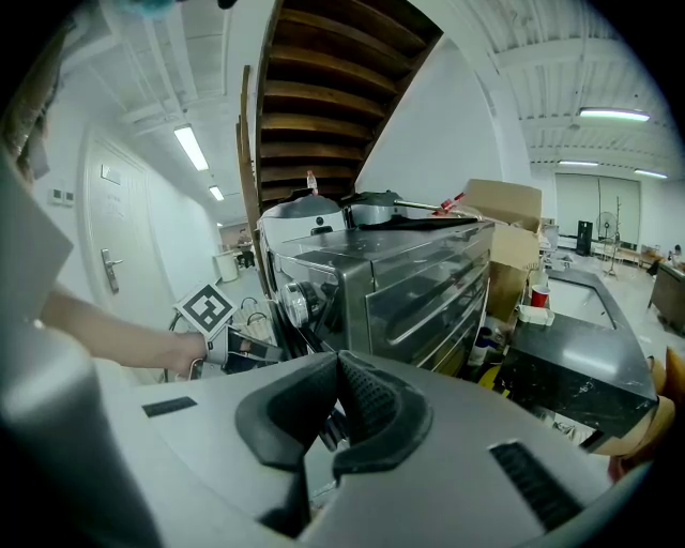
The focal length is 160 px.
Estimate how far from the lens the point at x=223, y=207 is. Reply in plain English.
The point at x=223, y=207 sits about 3.416 m away.

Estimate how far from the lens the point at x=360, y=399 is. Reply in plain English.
The point at x=360, y=399 sits about 0.082 m away.

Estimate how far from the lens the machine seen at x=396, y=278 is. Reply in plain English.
The machine seen at x=396, y=278 sits about 0.150 m away.

